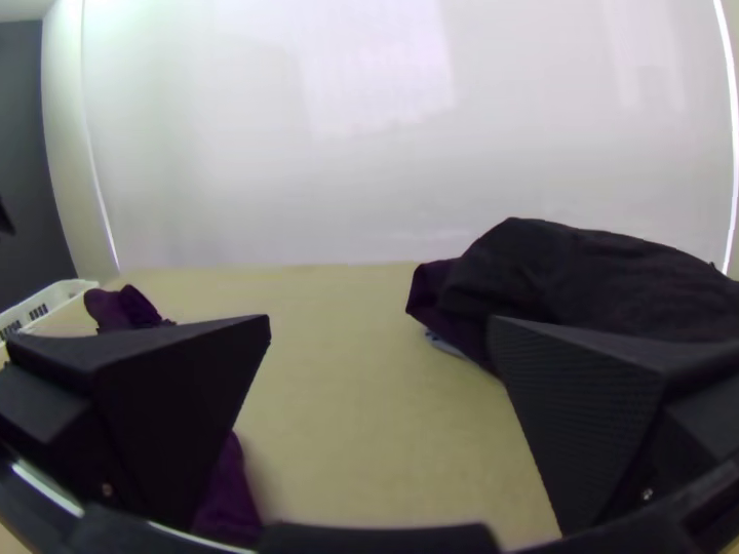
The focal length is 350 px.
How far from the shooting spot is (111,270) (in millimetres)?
1167

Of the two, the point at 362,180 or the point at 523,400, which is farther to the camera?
the point at 362,180

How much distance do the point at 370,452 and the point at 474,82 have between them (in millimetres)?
591

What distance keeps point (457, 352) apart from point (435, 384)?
0.147 ft

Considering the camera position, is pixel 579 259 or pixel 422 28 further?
pixel 422 28

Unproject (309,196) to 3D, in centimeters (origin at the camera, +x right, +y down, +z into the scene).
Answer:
(-12.9, -17.0, 73.2)

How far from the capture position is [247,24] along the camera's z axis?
606 millimetres

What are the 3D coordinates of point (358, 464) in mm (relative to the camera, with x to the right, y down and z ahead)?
(-9, 141, 239)

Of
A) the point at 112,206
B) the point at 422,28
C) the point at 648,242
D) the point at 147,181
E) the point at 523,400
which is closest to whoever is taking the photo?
the point at 523,400

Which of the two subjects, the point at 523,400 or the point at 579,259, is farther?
the point at 579,259

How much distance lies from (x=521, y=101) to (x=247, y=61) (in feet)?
1.920

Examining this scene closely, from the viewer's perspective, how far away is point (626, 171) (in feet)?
1.674

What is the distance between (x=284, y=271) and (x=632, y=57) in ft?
2.558

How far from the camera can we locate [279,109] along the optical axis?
2.203ft

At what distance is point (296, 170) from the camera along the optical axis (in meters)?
0.718

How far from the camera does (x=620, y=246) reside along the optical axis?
0.247 metres

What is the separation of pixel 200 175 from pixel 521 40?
79.6 centimetres

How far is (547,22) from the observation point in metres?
0.445

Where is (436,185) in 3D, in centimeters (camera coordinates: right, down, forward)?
(12.7, -17.2, 64.1)

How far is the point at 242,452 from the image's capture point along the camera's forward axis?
0.257m

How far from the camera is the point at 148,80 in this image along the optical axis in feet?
2.444

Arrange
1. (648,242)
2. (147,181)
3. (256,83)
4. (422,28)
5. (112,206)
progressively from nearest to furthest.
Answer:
(648,242) → (422,28) → (256,83) → (147,181) → (112,206)

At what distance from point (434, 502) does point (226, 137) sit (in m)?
0.814
